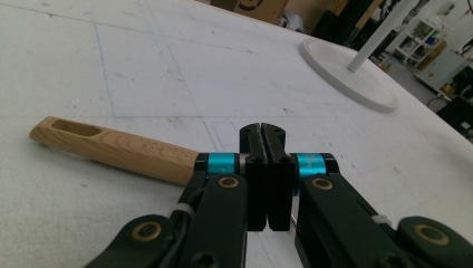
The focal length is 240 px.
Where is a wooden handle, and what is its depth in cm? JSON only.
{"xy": [143, 155], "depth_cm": 13.1}
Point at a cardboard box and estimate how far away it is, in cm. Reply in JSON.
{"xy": [254, 11], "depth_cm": 179.4}
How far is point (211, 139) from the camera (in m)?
0.185
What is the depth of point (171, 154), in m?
0.136
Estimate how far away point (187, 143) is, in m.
0.171
